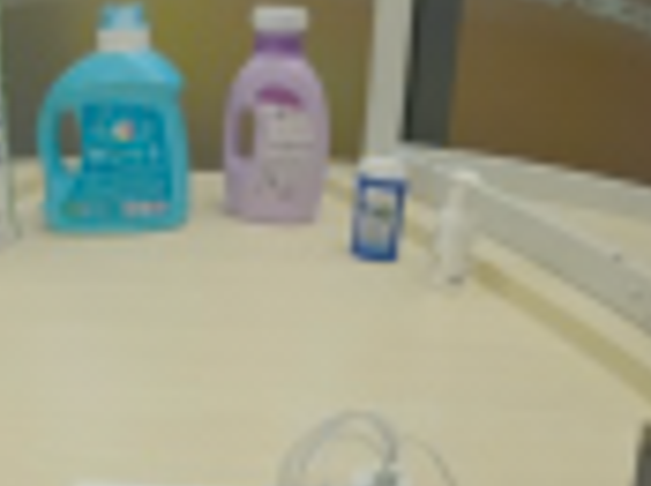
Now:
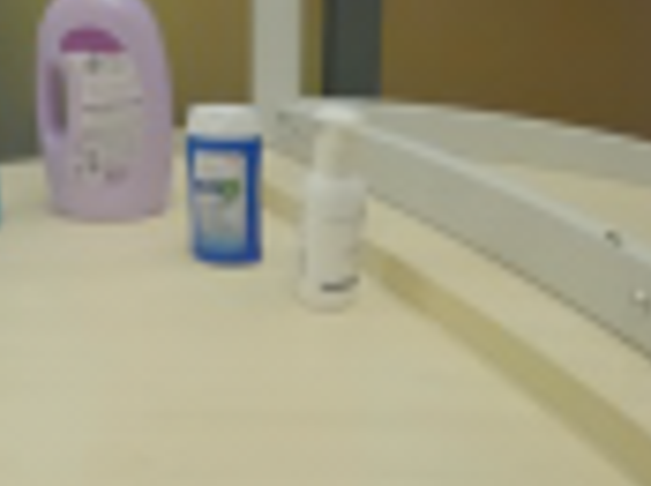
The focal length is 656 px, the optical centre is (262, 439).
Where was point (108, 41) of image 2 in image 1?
[292, 98]
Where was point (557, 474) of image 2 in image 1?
[590, 382]
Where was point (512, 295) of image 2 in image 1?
[558, 289]
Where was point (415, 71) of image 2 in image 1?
[471, 124]
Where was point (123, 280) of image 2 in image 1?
[311, 266]
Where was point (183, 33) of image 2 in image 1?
hidden
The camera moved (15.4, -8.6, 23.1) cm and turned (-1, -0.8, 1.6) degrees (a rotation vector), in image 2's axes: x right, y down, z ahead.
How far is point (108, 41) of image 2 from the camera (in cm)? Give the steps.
Match in image 1: (292, 98)
Lens distortion: too large to triangulate
Depth by eye ≈ 44.1 cm
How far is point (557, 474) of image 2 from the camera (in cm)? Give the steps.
Match in image 1: (590, 382)
Lens distortion: too large to triangulate
Depth by eye ≈ 29.5 cm
